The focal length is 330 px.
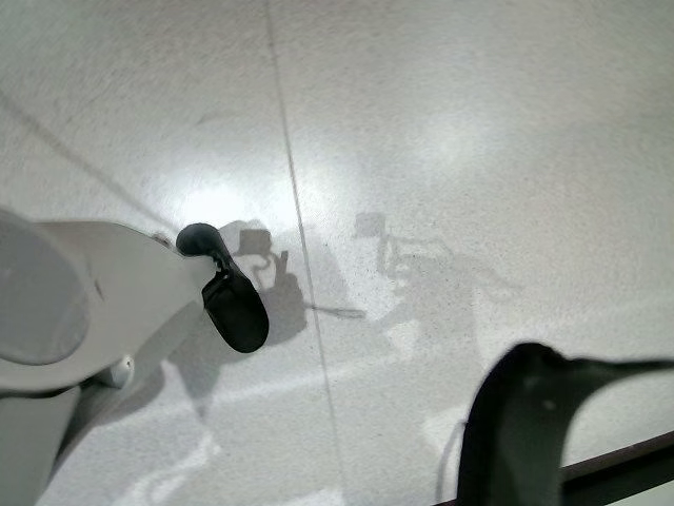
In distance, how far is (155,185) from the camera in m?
0.229

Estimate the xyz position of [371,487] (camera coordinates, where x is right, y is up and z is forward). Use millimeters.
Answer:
(40, -178, 238)

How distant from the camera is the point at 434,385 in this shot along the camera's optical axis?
24.4cm

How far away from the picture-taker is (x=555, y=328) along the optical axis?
0.801 feet

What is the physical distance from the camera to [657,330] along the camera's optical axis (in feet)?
0.813

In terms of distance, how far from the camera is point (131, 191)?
22.8 cm

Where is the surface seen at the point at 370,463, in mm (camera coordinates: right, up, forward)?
(39, -162, 238)

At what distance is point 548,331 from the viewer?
244mm

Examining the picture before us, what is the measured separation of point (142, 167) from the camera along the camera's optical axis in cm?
22.9

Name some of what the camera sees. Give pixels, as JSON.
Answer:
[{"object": "floor", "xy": [443, 138]}]

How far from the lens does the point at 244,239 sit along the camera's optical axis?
23.4 centimetres
